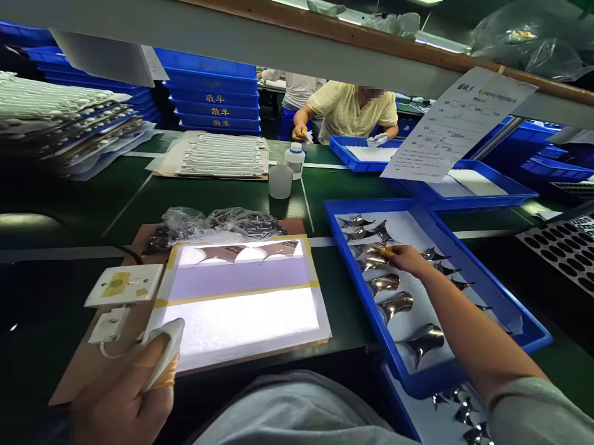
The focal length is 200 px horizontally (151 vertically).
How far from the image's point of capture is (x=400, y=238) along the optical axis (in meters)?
0.590

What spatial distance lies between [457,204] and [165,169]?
3.506 feet

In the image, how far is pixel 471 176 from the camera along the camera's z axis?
32.17 inches

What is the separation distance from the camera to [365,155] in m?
1.055

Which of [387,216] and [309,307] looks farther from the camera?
[387,216]

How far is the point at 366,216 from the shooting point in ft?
2.053

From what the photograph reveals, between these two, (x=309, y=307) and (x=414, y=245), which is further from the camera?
(x=414, y=245)

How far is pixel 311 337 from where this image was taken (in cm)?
36.7

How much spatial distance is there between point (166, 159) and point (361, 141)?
0.973m

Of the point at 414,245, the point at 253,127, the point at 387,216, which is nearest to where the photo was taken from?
the point at 414,245

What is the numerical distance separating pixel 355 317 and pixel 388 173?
415 millimetres

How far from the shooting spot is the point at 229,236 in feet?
1.593

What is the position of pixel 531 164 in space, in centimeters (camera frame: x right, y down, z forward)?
(138.5, -46.0, 96.9)

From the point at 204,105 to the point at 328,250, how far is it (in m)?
1.026

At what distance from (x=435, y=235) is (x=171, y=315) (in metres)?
0.713

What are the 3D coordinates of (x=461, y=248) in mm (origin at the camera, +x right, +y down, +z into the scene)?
(469, 100, 500)

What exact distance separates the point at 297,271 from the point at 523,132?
53.24 inches

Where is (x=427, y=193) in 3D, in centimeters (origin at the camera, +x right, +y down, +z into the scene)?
(45.8, -13.7, 63.1)

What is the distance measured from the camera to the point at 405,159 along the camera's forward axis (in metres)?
0.330

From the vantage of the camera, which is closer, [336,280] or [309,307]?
[309,307]

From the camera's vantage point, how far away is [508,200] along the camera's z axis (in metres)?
0.704

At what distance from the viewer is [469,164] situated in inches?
36.18

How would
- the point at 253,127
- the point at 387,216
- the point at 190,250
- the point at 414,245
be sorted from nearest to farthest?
the point at 190,250 → the point at 414,245 → the point at 387,216 → the point at 253,127
